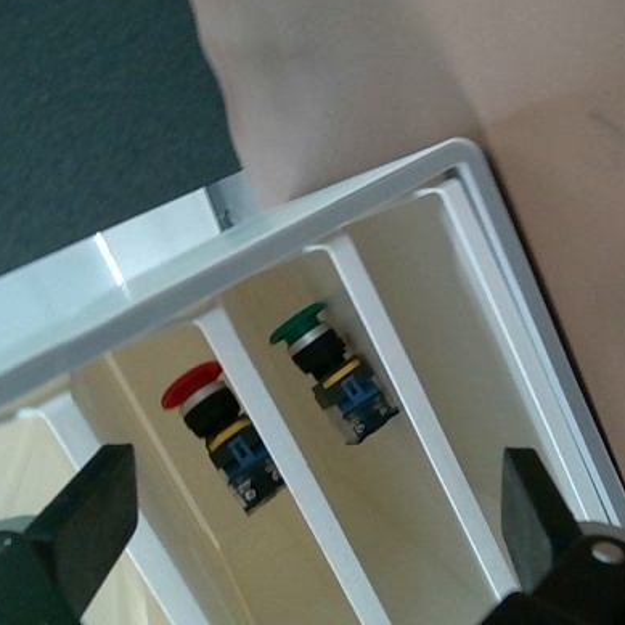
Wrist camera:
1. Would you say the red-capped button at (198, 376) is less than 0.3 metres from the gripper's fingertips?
yes
